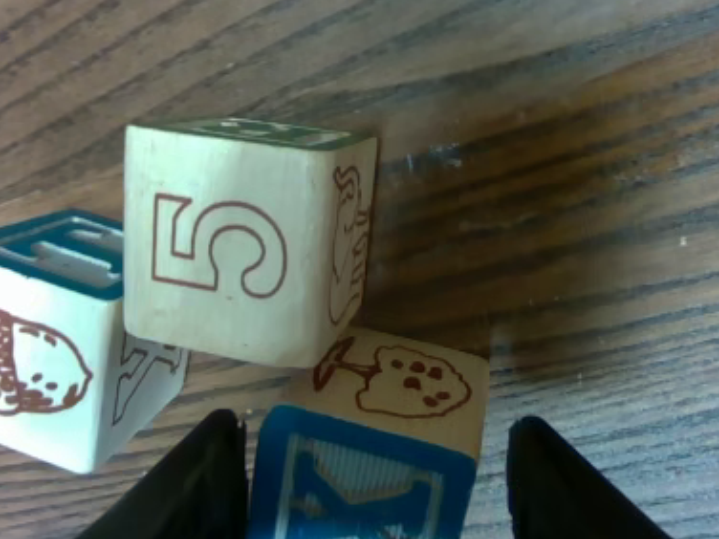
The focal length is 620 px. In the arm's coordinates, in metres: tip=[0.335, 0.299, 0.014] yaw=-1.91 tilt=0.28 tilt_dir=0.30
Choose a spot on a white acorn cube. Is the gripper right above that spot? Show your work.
White acorn cube: pixel (56, 385)
Going straight down, the gripper lands at: (390, 446)
Gap right in the picture ~ -0.050 m
Gap up in the picture ~ 0.009 m
Picture right, in the arm's axes = (cos(yaw), sin(yaw)) = (cos(-1.91), sin(-1.91)) = (-0.333, -0.943)
Picture up, in the arm's axes = (-sin(yaw), cos(yaw)) = (0.943, -0.333)
Move = gap right * picture right + gap up * picture up = -0.050 * (-0.333, -0.943) + 0.009 * (0.943, -0.333) = (0.025, 0.044) m
New position = tip + move = (0.335, 0.299) + (0.025, 0.044) = (0.360, 0.343) m
Length of the move = sqrt(0.025**2 + 0.044**2) = 0.051 m
Lined up (within 0.02 m)? 0.051 >= 0.02, so no
